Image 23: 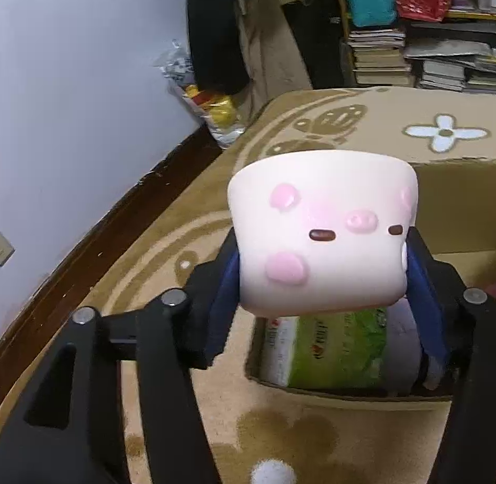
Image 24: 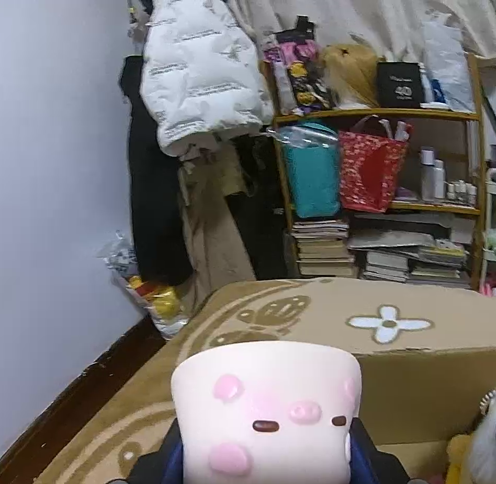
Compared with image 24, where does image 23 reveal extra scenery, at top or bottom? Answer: Bottom
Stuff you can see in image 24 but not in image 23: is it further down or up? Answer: Up
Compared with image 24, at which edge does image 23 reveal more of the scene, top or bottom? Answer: Bottom
